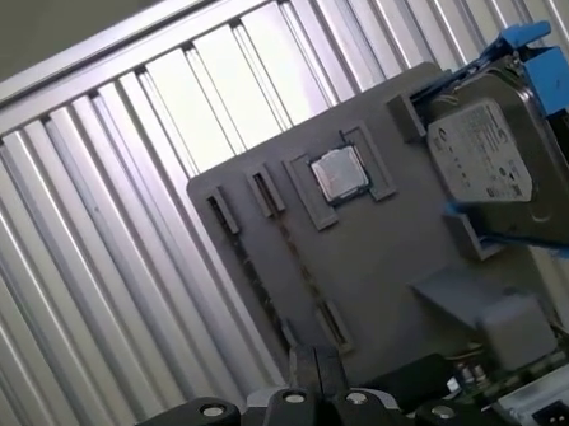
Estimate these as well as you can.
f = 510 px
Q: Estimate depth: the spot at pixel (260, 371). Use cm. A rough figure will do.
A: Around 38 cm.
Q: Tell me: the spot at pixel (427, 47) or the spot at pixel (271, 424), which is nearer the camera?
A: The spot at pixel (271, 424) sits closer.
Q: Depth check: is the spot at pixel (480, 188) in front of the spot at pixel (460, 38) from the camera's point of view? True or false?
A: true
Q: From the camera, how far is the spot at pixel (494, 329) (cm)? A rough figure will do.
A: About 24 cm from the camera.
Q: If I'm looking through this camera, how far away is the spot at pixel (57, 13) (cm)? A rough figure will do.
A: Approximately 110 cm.
